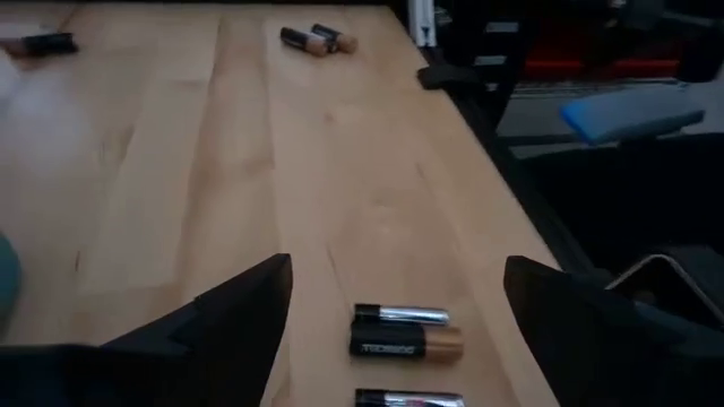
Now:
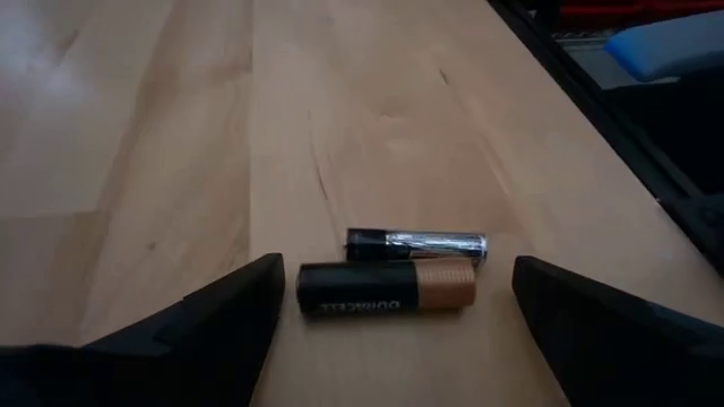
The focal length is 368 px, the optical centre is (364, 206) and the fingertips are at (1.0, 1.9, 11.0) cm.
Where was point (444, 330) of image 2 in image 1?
[442, 374]
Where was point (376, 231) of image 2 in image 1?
[374, 305]
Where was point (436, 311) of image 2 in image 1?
[436, 361]
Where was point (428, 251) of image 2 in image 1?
[412, 320]
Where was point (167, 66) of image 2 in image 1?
[209, 158]
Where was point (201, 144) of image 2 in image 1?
[242, 228]
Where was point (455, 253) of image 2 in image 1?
[430, 322]
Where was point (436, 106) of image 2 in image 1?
[414, 198]
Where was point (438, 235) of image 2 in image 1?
[416, 310]
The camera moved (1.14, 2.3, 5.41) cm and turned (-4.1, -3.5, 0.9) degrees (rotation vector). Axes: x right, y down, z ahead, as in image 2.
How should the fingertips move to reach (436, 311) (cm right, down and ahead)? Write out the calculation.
In image 1: (436, 361)
Lens distortion: too large to triangulate
Estimated depth ≈ 10.4 cm
Right of the camera = (x − centre x) × depth / focal length = (436 − 364) × 10.4 / 368 = 2.0 cm
Down from the camera = (y − centre y) × depth / focal length = (311 − 206) × 10.4 / 368 = 3.0 cm
Offset = (right, down, depth) − fingertips = (2.0, 3.0, 10.4) − (1.0, 1.9, 11.0) = (1.0, 1.1, -0.6) cm
Between the fingers? yes
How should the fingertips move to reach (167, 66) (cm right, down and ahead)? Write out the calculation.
In image 1: (209, 158)
Lens distortion: small
Corrected for the turn = (209, 158) rotated by (4.1, 3.5, -0.9) degrees = (232, 135)
Shift in y = 135 − 66 = 69 px
Pixels from centre = 135 − 206 = -71 px
Depth = (focal length × move down − pixels from centre × move ahead) / shift = (368 × 2.3 − (-71) × 5.41) / 69 = (846.4 − (-384.11)) / 69 = 1230.51 / 69 = 17.8 cm
Right of the camera = (x − centre x) × depth / focal length = (167 − 364) × 17.8 / 368 = -9.5 cm
Down from the camera = (y − centre y) × depth / focal length = (66 − 206) × 17.8 / 368 = -6.8 cm
Offset = (right, down, depth) − fingertips = (-9.5, -6.8, 17.8) − (1.0, 1.9, 11.0) = (-10.5, -8.7, 6.8) cm
Between the fingers? no
